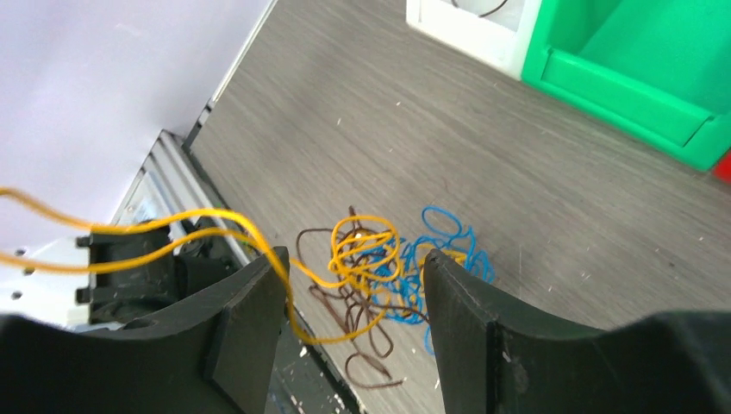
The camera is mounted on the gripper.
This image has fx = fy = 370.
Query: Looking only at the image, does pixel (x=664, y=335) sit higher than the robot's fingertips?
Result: No
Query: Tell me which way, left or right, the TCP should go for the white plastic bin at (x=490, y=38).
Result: Right
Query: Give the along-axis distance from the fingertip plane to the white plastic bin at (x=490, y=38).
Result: ~182mm
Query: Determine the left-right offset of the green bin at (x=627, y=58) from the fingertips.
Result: 183mm right
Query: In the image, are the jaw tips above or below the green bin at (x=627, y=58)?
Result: Below
